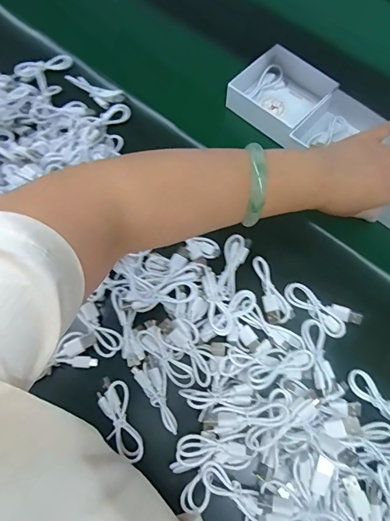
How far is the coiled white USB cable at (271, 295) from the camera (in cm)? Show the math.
Edges: (252, 260), (287, 321)
Physical span: about 7.1 cm
Span in the image = sqrt((287 - 252)^2 + (321 - 260)^2) = 70 px
Focal length: about 380 px
Distance = focal length * physical span / span in the image = 380 * 7.1 / 70 = 38.5 cm
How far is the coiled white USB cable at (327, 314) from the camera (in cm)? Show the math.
Edges: (286, 286), (359, 324)
Physical span: about 8.3 cm
Span in the image = sqrt((359 - 286)^2 + (324 - 286)^2) = 82 px
Distance = focal length * physical span / span in the image = 380 * 8.3 / 82 = 38.5 cm
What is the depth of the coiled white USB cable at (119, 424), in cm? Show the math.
Edges: (107, 378), (131, 462)
Physical span: about 7.9 cm
Span in the image = sqrt((131 - 107)^2 + (462 - 378)^2) = 87 px
Distance = focal length * physical span / span in the image = 380 * 7.9 / 87 = 34.5 cm
